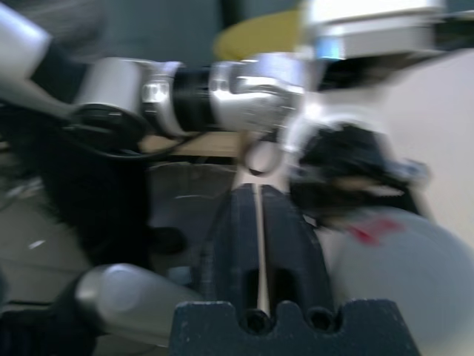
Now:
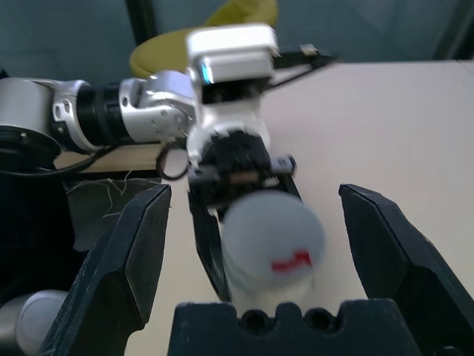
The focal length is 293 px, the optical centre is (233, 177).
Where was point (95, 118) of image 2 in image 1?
[185, 101]
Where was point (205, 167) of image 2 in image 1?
[309, 167]
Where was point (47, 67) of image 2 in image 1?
[138, 53]
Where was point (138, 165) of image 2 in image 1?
[213, 151]
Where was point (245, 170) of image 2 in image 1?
[356, 175]
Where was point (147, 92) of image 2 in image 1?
[243, 76]
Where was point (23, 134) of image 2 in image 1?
[118, 113]
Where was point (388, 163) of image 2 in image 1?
out of view
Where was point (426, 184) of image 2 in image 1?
out of view
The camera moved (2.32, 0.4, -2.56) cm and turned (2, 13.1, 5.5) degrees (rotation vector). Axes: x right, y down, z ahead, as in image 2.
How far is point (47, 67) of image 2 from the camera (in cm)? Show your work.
Match in image 1: (138, 53)
Lens distortion: small
Without the rotation = (138, 53) rotated by (-2, -13.1, -5.5) degrees = (46, 66)
Shift in x = 46 - 47 = -1 px, too small to triangulate
Depth by eye ≈ 121.6 cm
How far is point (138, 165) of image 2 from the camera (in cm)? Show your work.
Match in image 1: (213, 151)
Lens distortion: small
Without the rotation = (213, 151) rotated by (-2, -13.1, -5.5) degrees = (142, 166)
Shift in x = 142 - 138 = 4 px, too small to triangulate
Depth by eye ≈ 125.8 cm
